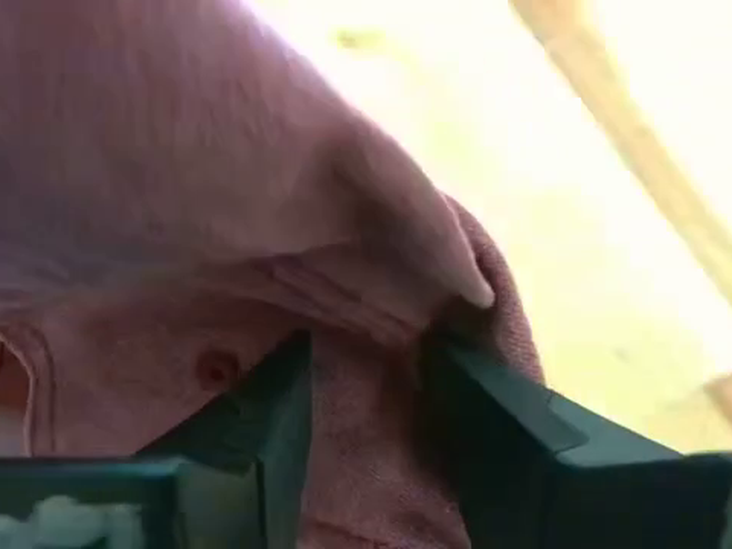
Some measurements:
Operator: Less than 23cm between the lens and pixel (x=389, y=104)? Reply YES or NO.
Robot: YES.
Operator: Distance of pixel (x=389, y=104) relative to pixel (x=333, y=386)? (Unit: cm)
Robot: That's roughly 6.4cm.
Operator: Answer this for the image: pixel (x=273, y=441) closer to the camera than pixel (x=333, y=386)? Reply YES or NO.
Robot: YES.
